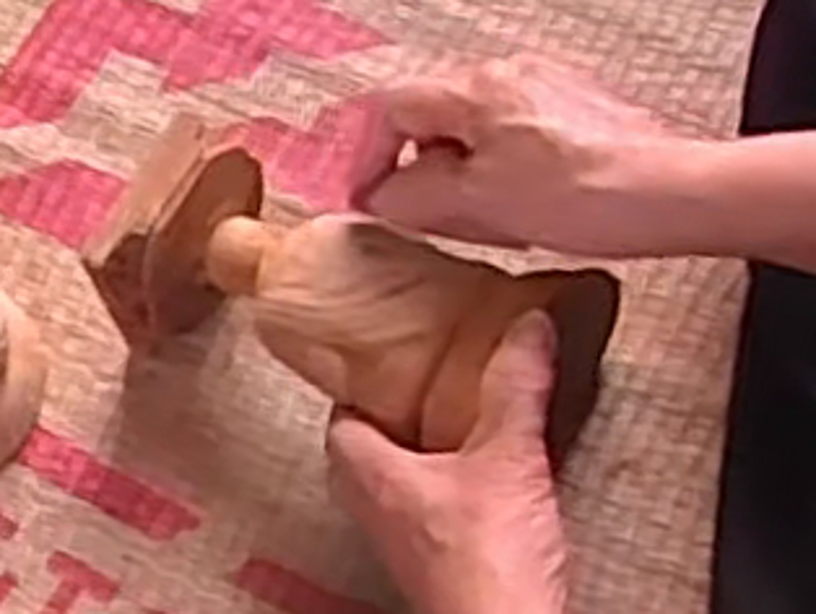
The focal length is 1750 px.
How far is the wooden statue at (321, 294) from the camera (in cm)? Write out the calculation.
Endpoints: (110, 219), (598, 397)
True span ≈ 19.8 cm
Span in the image = √((598 - 110)² + (397 - 219)²) = 519 px
Distance = focal length · true span / span in the image = 1750 · 19.8 / 519 = 66.8 cm
